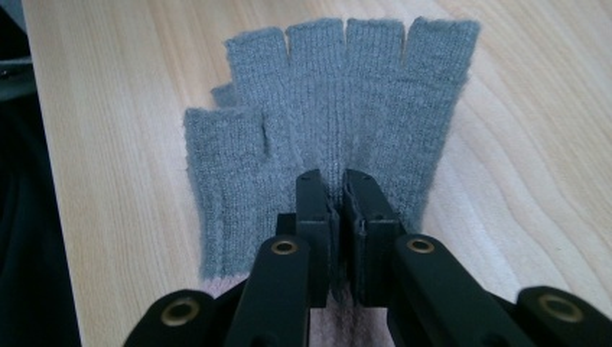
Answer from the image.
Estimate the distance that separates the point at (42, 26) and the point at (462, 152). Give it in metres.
0.275 metres

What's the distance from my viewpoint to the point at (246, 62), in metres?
About 0.109 metres.

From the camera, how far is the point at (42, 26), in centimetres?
Roughly 20.7 centimetres.

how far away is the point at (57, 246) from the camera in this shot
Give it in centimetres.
Depth: 17.7 centimetres.

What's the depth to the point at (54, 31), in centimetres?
Close to 20.6 centimetres.

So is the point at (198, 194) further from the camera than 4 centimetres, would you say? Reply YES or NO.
YES

